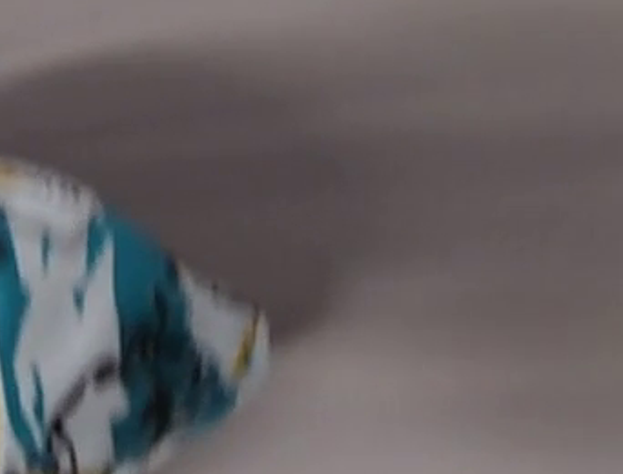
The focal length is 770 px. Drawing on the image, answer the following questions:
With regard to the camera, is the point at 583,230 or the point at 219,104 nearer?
the point at 583,230

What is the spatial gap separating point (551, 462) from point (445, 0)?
0.387 feet

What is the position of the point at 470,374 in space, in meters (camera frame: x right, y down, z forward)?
(0.039, 0.032, 0.177)

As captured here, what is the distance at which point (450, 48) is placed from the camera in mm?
192

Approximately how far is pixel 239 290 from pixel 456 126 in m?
0.07

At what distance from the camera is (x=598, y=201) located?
17.4cm

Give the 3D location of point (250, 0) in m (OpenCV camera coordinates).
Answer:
(-0.016, -0.067, 0.212)

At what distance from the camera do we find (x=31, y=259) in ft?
0.44

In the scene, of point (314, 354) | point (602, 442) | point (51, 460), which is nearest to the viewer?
point (51, 460)

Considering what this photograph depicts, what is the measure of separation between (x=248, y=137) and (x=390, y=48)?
0.04 m

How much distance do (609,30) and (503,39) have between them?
1.15 inches

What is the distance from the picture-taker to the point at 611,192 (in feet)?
0.57

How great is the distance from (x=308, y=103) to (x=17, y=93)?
99 mm

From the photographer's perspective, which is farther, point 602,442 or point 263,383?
point 263,383

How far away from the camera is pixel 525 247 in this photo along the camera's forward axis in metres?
0.18

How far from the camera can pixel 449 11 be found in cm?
19.4

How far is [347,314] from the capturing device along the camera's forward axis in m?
0.19

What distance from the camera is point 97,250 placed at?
0.14 m

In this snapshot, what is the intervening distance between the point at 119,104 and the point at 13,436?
120 millimetres

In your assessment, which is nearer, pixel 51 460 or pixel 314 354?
pixel 51 460

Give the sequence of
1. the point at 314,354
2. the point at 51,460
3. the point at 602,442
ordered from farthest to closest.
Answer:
the point at 314,354 → the point at 602,442 → the point at 51,460

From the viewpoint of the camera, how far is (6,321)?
0.419 ft

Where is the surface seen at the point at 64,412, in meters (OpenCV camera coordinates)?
(-0.044, 0.032, 0.132)
